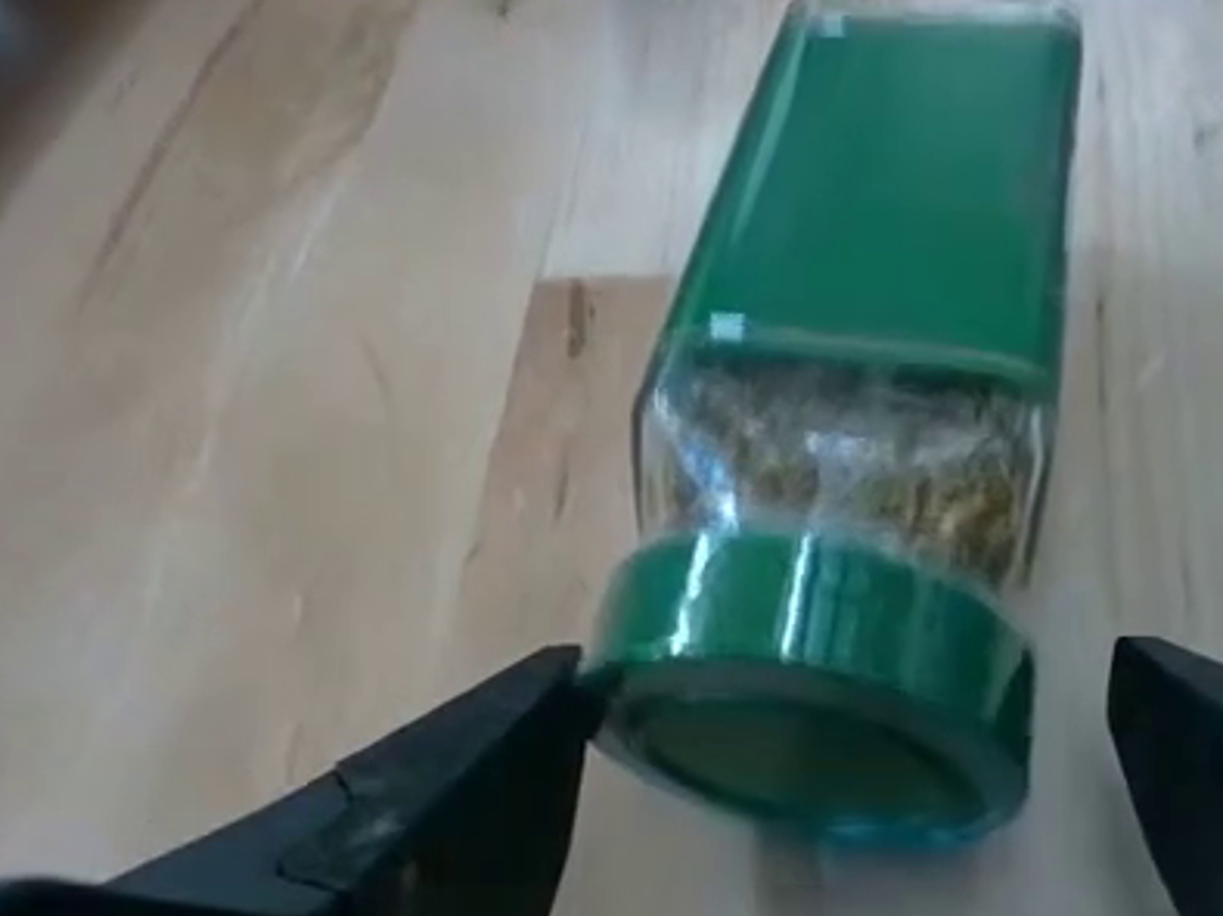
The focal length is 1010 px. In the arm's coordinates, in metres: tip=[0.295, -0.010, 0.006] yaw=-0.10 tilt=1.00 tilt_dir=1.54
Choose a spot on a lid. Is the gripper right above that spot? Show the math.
Lid: pixel (802, 672)
Where the gripper would land: (854, 683)
Gap right in the image ≈ -0.005 m
Gap up in the image ≈ -0.012 m
Image right, in the arm's axes = (cos(yaw), sin(yaw)) = (cos(-0.10), sin(-0.10)) = (0.995, -0.100)
Image up, in the arm's axes = (-sin(yaw), cos(yaw)) = (0.100, 0.995)
Move = gap right · image right + gap up · image up = -0.005 · (0.995, -0.100) + (-0.012) · (0.100, 0.995) = (-0.006, -0.011) m
Goal = tip + move = (0.295, -0.010) + (-0.006, -0.011) = (0.289, -0.021) m
Distance to move = √((-0.006)² + (-0.011)²) = 0.013 m
Lined up (within 0.02 m)? 0.013 < 0.02, so yes
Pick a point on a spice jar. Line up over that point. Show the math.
Spice jar: pixel (848, 349)
Where the gripper would land: (854, 683)
Gap right in the image ≈ 0.001 m
Gap up in the image ≈ 0.022 m
Image right, in the arm's axes = (cos(yaw), sin(yaw)) = (cos(-0.10), sin(-0.10)) = (0.995, -0.100)
Image up, in the arm's axes = (-sin(yaw), cos(yaw)) = (0.100, 0.995)
Move = gap right · image right + gap up · image up = 0.001 · (0.995, -0.100) + 0.022 · (0.100, 0.995) = (0.003, 0.022) m
Goal = tip + move = (0.295, -0.010) + (0.003, 0.022) = (0.298, 0.012) m
Distance to move = √(0.003² + 0.022²) = 0.022 m
Lined up before moving (within 0.02 m)? 0.022 ≥ 0.02, so no
